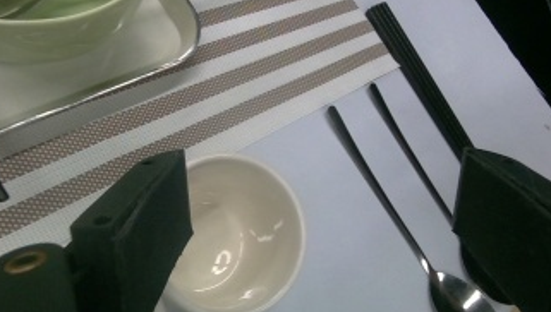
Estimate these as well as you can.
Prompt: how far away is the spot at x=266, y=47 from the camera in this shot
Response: Its depth is about 25.7 centimetres.

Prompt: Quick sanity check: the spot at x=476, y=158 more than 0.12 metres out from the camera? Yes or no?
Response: No.

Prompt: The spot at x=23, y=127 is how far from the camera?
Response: Looks like 18.4 centimetres.

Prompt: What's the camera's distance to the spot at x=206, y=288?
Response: Approximately 19.0 centimetres.

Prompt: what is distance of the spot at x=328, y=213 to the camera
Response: It's roughly 23.6 centimetres from the lens.

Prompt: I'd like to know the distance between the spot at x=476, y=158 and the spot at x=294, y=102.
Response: 17.2 centimetres

